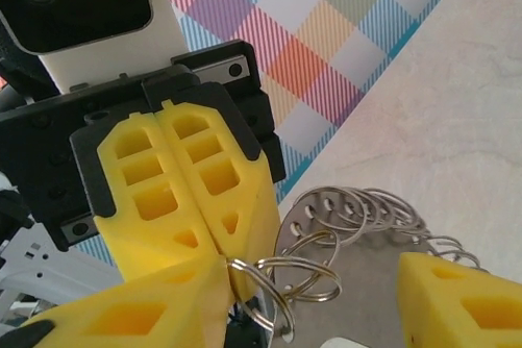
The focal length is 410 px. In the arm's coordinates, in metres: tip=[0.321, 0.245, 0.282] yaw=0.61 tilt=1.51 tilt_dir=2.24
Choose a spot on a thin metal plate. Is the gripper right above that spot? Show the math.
Thin metal plate: at (364, 317)
Going straight down, the gripper lands: below the image
Offset right in the image ≈ -0.017 m
Offset up in the image ≈ 0.014 m
Image right, in the arm's axes = (cos(yaw), sin(yaw)) = (cos(0.61), sin(0.61)) = (0.820, 0.573)
Image up, in the arm's axes = (-sin(yaw), cos(yaw)) = (-0.573, 0.820)
Move = offset right × image right + offset up × image up = -0.017 × (0.820, 0.573) + 0.014 × (-0.573, 0.820) = (-0.022, 0.002) m
Target = tip + move = (0.321, 0.245) + (-0.022, 0.002) = (0.299, 0.247) m
Length of the move = √((-0.022)² + 0.002²) = 0.022 m
Lined up (within 0.02 m)? 0.022 ≥ 0.02, so no
